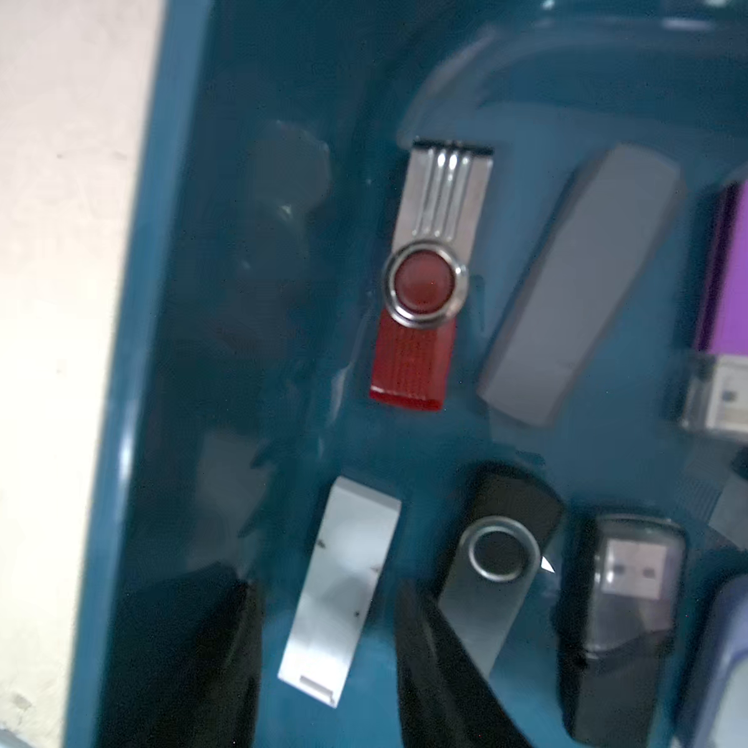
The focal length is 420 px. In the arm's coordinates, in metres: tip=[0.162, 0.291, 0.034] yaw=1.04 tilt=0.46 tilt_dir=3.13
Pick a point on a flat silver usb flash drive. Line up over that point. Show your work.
Flat silver usb flash drive: at (343, 588)
Going straight down, the gripper lands at: (345, 576)
Gap right in the image ~ 0.000 m
Gap up in the image ~ -0.004 m
Image right, in the arm's axes = (cos(yaw), sin(yaw)) = (cos(1.04), sin(1.04)) = (0.506, 0.862)
Image up, in the arm's axes = (-sin(yaw), cos(yaw)) = (-0.862, 0.506)
Move = gap right * image right + gap up * image up = 0.000 * (0.506, 0.862) + (-0.004) * (-0.862, 0.506) = (0.003, -0.002) m
Goal = tip + move = (0.162, 0.291) + (0.003, -0.002) = (0.165, 0.289) m
Length of the move = sqrt(0.003**2 + (-0.002)**2) = 0.004 m
Lined up already (within 0.02 m)? 0.004 < 0.02, so yes
